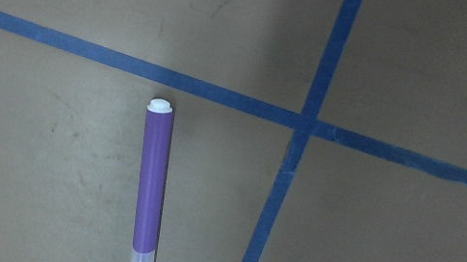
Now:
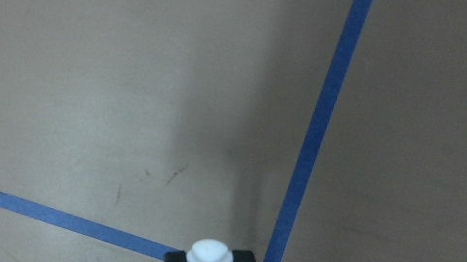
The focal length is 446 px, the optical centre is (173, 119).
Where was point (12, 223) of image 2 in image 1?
[52, 59]
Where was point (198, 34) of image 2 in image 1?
out of view
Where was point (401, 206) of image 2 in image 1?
[451, 41]
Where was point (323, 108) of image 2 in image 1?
out of view
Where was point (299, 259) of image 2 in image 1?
[343, 96]
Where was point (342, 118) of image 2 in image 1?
out of view
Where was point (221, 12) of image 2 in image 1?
out of view
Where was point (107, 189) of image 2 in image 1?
[150, 22]
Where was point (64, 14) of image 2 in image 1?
out of view
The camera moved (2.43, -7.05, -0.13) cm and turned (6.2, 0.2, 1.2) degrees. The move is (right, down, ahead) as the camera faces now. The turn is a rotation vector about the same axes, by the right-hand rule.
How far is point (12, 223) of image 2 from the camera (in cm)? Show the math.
Match in image 1: (52, 59)
Lens distortion: small
Corrected for the turn = (52, 59) rotated by (-6.2, -0.2, -1.2) degrees = (51, 110)
Shift in y = 110 - 223 = -113 px
Pixels from centre = 110 - 119 = -9 px
Depth = (focal length · move down - pixels from centre · move ahead) / shift = (446 · (-7.05) - (-9) · (-0.13)) / (-113) = (-3144.3 - 1.17) / (-113) = -3145.47 / (-113) = 27.8 cm
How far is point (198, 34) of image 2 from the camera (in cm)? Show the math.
Match in image 1: out of view, so can't triangulate
Depth by eye ≈ 25.6 cm
